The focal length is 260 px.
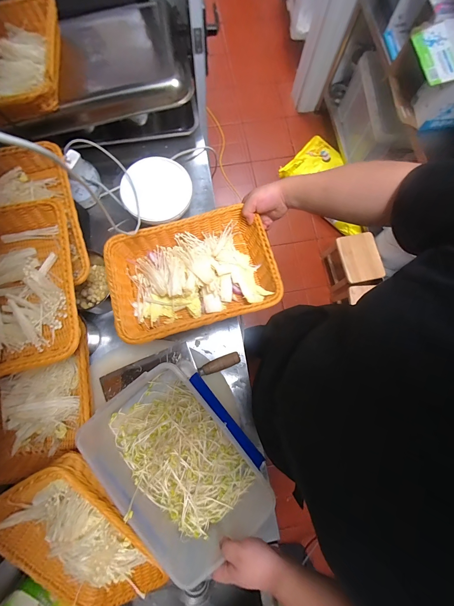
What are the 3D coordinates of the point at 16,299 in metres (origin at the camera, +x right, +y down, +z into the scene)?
(-0.432, -0.008, 0.540)

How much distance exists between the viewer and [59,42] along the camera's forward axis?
2.394ft

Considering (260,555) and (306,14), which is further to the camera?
(306,14)

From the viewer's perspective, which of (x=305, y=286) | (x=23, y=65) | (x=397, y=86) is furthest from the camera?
(x=305, y=286)

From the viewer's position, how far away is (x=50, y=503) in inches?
20.86

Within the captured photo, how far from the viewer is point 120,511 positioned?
493 millimetres

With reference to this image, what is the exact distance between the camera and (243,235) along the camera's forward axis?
625mm

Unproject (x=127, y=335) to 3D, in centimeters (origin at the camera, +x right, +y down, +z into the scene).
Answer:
(-19.9, 6.5, 52.6)

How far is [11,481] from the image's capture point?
21.93 inches

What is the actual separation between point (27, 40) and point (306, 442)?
114.6 cm

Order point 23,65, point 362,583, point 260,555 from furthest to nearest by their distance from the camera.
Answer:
1. point 23,65
2. point 260,555
3. point 362,583

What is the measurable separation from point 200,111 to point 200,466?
40.34 inches

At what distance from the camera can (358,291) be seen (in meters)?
1.34

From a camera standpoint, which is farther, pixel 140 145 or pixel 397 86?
pixel 397 86

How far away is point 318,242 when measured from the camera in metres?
1.67

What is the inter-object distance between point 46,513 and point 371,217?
0.86m

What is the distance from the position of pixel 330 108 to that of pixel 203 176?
153.5cm

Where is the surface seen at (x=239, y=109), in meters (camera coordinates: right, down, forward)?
(0.090, -1.377, 1.883)

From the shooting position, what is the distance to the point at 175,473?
590 mm

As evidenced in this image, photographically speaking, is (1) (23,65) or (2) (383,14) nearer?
(1) (23,65)

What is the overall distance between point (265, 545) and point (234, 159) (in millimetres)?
1945

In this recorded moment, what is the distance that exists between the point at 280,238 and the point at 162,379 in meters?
1.27

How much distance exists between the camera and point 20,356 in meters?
0.53
